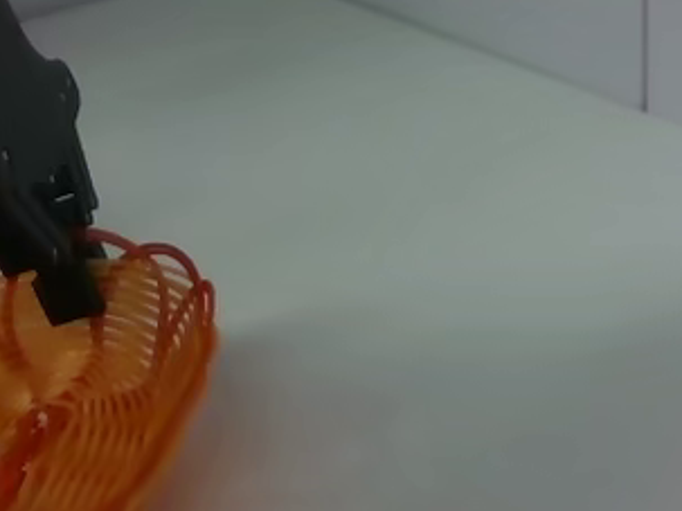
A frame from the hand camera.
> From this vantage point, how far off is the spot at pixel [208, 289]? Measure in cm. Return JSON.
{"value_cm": 43.2}
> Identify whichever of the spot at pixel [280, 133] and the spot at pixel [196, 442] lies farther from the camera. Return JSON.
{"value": "spot at pixel [280, 133]"}
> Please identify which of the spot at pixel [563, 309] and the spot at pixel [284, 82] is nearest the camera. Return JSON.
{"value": "spot at pixel [563, 309]"}
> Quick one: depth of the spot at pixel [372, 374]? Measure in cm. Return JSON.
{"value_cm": 45.1}
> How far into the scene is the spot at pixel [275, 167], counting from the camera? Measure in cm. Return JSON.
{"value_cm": 61.2}
